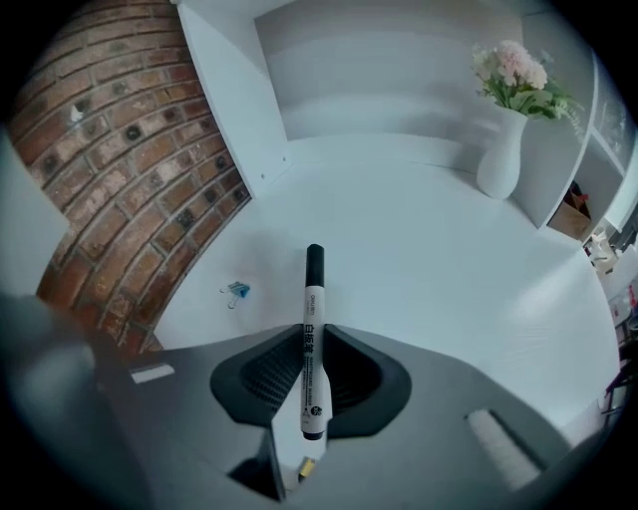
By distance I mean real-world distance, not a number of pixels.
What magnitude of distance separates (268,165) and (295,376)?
455 mm

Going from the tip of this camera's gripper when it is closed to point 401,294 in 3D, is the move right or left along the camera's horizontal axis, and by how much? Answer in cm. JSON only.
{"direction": "right", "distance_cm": 9.6}

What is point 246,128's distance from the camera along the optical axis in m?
0.276

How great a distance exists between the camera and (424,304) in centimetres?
13.4

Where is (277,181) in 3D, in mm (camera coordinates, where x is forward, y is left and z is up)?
(395, 113, 200)

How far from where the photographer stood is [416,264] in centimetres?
16.4

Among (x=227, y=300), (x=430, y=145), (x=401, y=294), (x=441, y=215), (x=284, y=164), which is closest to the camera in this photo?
(x=401, y=294)

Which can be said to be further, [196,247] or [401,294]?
[196,247]

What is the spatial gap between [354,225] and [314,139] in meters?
0.355

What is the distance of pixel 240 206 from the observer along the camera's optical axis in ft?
1.576

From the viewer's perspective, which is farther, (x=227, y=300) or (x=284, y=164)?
(x=284, y=164)

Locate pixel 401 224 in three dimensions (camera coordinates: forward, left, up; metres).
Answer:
(0.210, -0.127, 0.042)

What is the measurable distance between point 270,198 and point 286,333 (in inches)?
12.46

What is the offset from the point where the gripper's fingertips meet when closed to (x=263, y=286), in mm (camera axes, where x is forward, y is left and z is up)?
(79, 63, 9)

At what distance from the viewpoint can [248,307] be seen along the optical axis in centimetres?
17.0

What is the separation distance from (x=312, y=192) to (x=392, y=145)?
0.900 ft

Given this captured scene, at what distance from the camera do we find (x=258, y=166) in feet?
1.121

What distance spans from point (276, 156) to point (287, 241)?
0.329 meters

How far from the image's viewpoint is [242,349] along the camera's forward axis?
66 millimetres

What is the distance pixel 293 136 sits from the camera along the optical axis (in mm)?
481

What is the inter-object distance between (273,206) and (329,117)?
1.264ft

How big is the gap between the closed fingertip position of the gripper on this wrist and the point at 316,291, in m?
0.025

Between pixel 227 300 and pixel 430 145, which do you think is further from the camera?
pixel 430 145

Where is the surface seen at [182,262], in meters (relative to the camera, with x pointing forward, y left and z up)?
(0.312, 0.348, -0.026)

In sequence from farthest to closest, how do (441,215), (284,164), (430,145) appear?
(284,164)
(430,145)
(441,215)

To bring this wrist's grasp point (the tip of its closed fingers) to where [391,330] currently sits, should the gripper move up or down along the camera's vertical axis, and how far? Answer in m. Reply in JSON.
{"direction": "down", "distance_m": 0.022}

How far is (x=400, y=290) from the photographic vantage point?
0.490 ft
